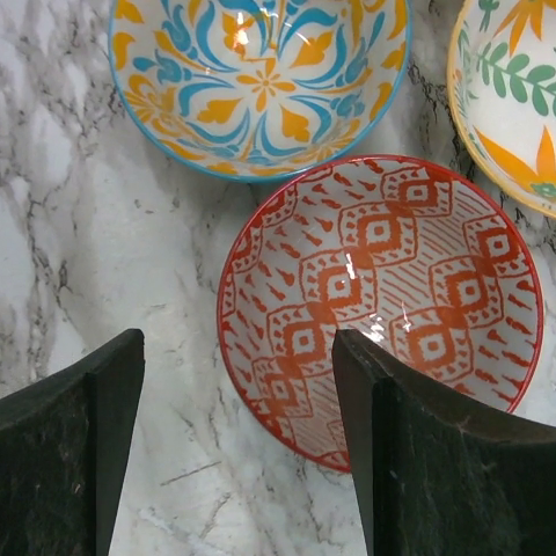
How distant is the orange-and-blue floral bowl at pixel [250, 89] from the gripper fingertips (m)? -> 0.134
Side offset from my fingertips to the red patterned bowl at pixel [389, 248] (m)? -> right by 0.067
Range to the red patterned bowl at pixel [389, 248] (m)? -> 0.207
